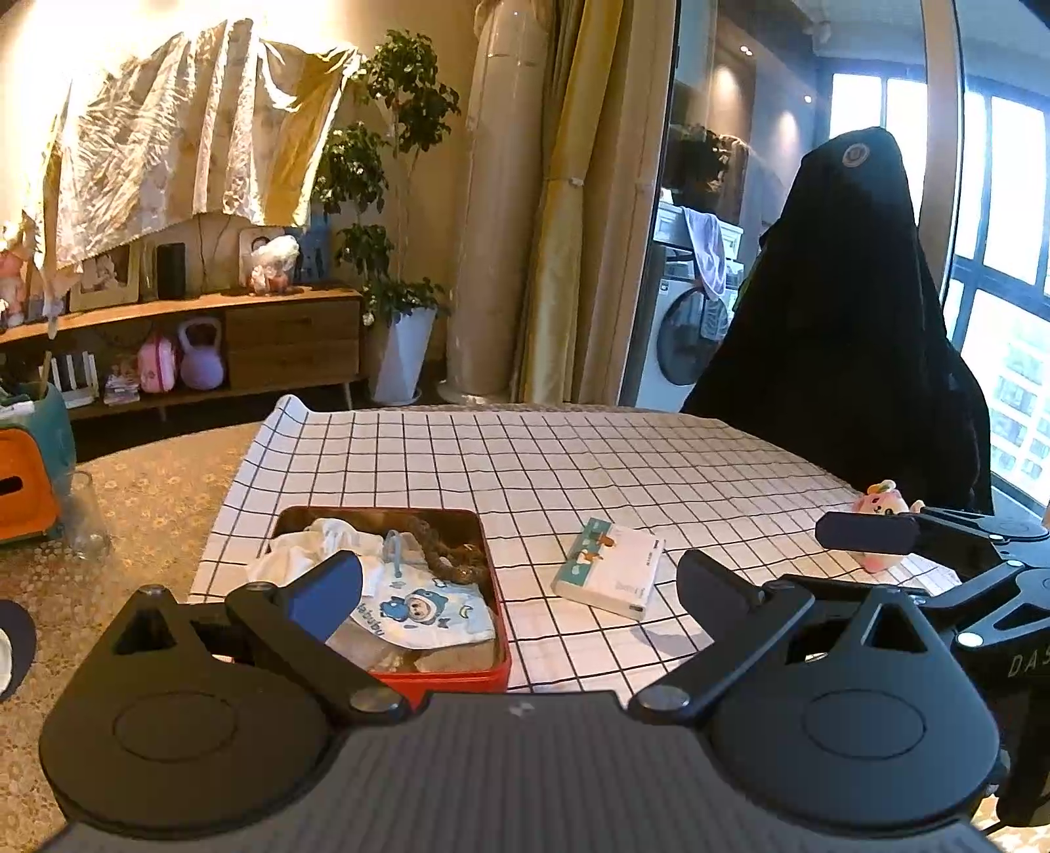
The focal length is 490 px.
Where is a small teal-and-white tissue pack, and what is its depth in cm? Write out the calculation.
Location: (611, 568)
Edges: (567, 553), (654, 581)
Size in the image = √((654 − 567)² + (581 − 553)²) = 91 px
True size ≈ 8.8 cm
Depth = focal length × true size ÷ size in the image = 490 × 8.8 ÷ 91 = 47.4 cm
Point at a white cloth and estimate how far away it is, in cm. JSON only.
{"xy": [309, 548], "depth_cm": 35.4}
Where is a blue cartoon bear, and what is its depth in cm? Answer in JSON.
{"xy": [420, 606], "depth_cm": 32.6}
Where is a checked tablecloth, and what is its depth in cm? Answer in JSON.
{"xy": [591, 459], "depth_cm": 70.4}
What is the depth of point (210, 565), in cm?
38.3
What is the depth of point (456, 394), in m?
2.09
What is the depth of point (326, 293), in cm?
167.7
